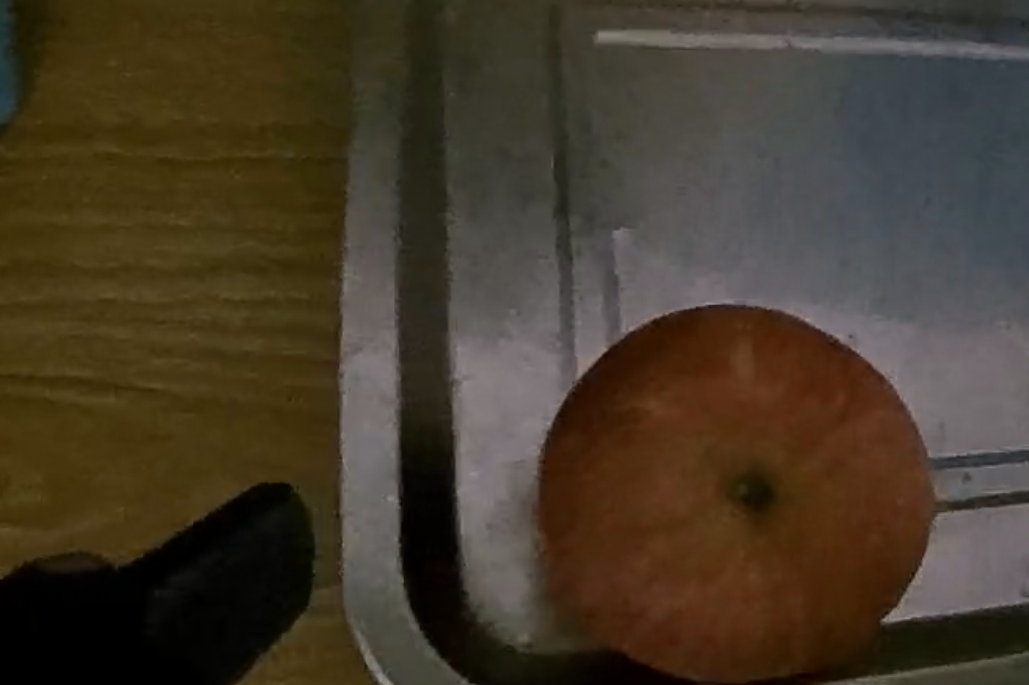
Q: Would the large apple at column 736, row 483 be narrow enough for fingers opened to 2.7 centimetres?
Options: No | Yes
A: No
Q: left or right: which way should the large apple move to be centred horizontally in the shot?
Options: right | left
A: left
